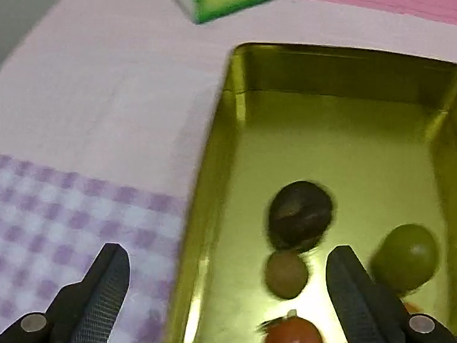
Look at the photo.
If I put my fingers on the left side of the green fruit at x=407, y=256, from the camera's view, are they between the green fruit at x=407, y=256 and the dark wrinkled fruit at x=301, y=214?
yes
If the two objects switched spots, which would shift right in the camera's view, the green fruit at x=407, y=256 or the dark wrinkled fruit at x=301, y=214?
the dark wrinkled fruit
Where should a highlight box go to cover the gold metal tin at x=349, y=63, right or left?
right
